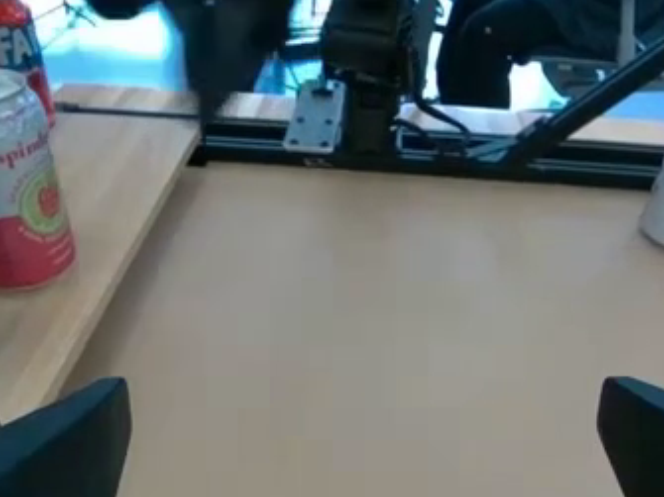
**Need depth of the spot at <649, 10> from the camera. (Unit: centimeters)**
Close to 154.9cm.

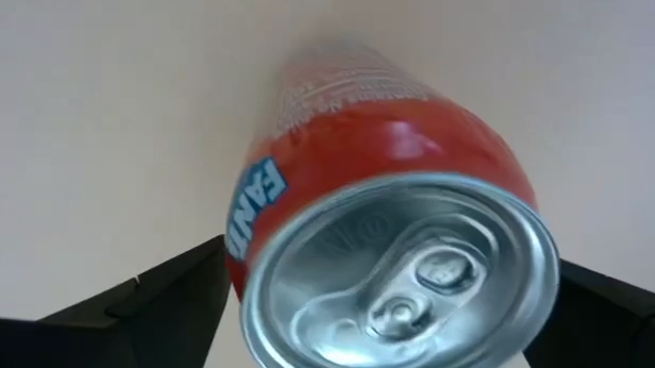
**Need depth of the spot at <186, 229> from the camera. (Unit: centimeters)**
Close to 19.5cm.

